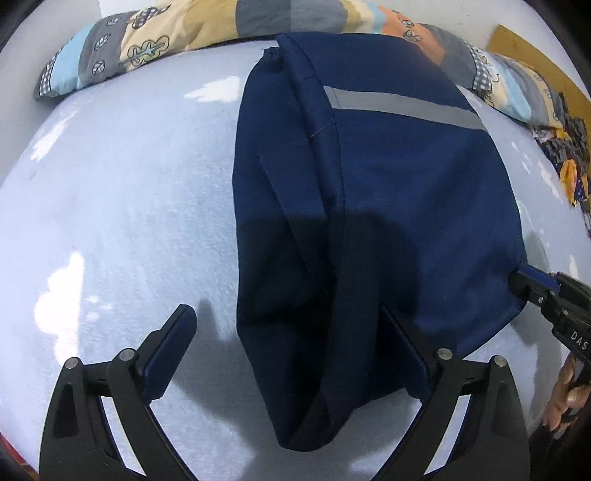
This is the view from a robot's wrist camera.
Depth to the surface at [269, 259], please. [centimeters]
12.0 centimeters
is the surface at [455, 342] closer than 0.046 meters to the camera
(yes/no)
no
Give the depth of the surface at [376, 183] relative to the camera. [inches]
5.3 inches
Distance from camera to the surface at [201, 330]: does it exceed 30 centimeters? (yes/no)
no
